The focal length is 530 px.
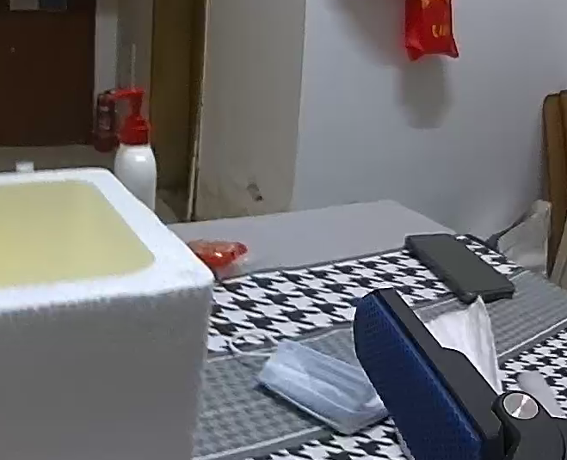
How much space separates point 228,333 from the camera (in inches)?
18.48

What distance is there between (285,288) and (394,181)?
1.373 metres

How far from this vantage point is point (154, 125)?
9.591ft

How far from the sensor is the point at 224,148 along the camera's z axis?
2095 millimetres

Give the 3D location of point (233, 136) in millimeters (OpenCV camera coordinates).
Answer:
(-190, -359, 2011)

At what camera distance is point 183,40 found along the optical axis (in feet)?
8.981

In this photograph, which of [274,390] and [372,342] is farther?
[274,390]

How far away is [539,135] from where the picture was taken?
7.396 ft

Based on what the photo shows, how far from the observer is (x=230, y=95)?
6.526 ft

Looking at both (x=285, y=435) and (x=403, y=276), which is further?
(x=403, y=276)

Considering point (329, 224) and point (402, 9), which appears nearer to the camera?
point (329, 224)

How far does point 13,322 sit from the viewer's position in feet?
0.574

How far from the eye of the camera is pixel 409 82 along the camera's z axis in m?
1.740

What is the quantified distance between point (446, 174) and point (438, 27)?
0.586 m

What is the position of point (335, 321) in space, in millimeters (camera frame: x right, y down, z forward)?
(53, 88, 510)

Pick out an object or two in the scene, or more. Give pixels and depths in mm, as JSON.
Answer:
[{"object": "white foam box", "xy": [35, 366], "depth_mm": 186}]

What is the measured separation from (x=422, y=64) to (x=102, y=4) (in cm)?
273.7

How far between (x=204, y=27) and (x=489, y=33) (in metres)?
1.212
